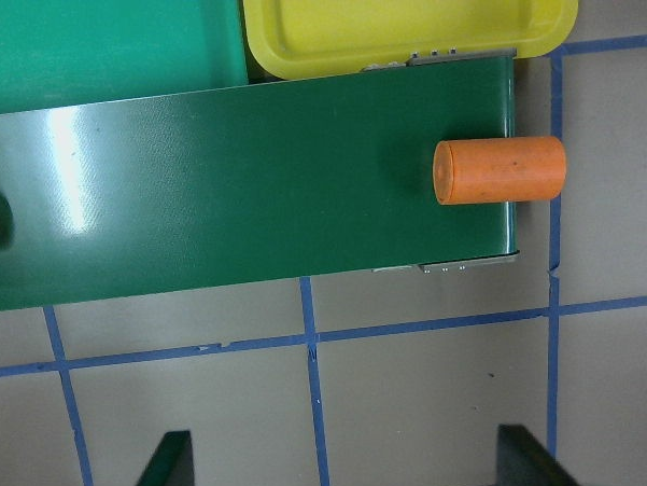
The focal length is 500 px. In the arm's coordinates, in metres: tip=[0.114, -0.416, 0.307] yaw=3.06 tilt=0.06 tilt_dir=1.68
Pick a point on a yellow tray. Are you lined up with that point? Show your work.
Yellow tray: pixel (298, 38)
Spot straight below the gripper: (316, 279)
Gap right in the picture: about -0.009 m
Gap up in the picture: about 0.195 m
Picture right, in the arm's axes = (cos(yaw), sin(yaw)) = (cos(3.06), sin(3.06)) = (-0.997, 0.082)
Picture up, in the arm's axes = (-sin(yaw), cos(yaw)) = (-0.082, -0.997)
Move = gap right * picture right + gap up * picture up = -0.009 * (-0.997, 0.082) + 0.195 * (-0.082, -0.997) = (-0.007, -0.195) m
New position = tip + move = (0.114, -0.416) + (-0.007, -0.195) = (0.107, -0.611) m
Distance to move = sqrt((-0.007)^2 + (-0.195)^2) = 0.195 m
Lined up (within 0.02 m)? 0.195 >= 0.02, so no
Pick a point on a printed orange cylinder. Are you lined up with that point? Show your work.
Printed orange cylinder: pixel (521, 167)
Spot straight below the gripper: (316, 279)
Gap right in the picture: about 0.144 m
Gap up in the picture: about 0.083 m
Picture right, in the arm's axes = (cos(yaw), sin(yaw)) = (cos(3.06), sin(3.06)) = (-0.997, 0.082)
Picture up, in the arm's axes = (-sin(yaw), cos(yaw)) = (-0.082, -0.997)
Move = gap right * picture right + gap up * picture up = 0.144 * (-0.997, 0.082) + 0.083 * (-0.082, -0.997) = (-0.150, -0.071) m
New position = tip + move = (0.114, -0.416) + (-0.150, -0.071) = (-0.036, -0.487) m
Distance to move = sqrt((-0.150)^2 + (-0.071)^2) = 0.166 m
Lined up (within 0.02 m)? 0.166 >= 0.02, so no
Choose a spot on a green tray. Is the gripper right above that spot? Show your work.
Green tray: pixel (30, 54)
Spot straight below the gripper: (316, 279)
Gap right in the picture: about -0.236 m
Gap up in the picture: about 0.188 m
Picture right, in the arm's axes = (cos(yaw), sin(yaw)) = (cos(3.06), sin(3.06)) = (-0.997, 0.082)
Picture up, in the arm's axes = (-sin(yaw), cos(yaw)) = (-0.082, -0.997)
Move = gap right * picture right + gap up * picture up = -0.236 * (-0.997, 0.082) + 0.188 * (-0.082, -0.997) = (0.220, -0.207) m
New position = tip + move = (0.114, -0.416) + (0.220, -0.207) = (0.334, -0.623) m
Distance to move = sqrt(0.220^2 + (-0.207)^2) = 0.302 m
Lined up (within 0.02 m)? 0.302 >= 0.02, so no
